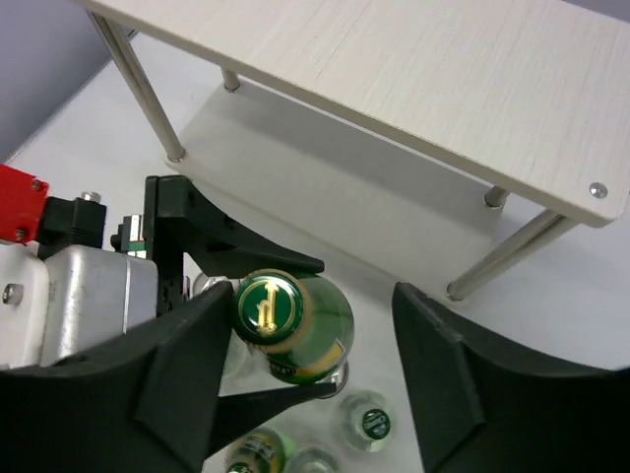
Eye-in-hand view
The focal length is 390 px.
(1) Fingertips to the white shelf leg at <547, 226>: how far?
Solution: 9.9 inches.
(2) how far the green-capped bottle at <296, 317> from gripper fingers
Solution: 0.9 inches.
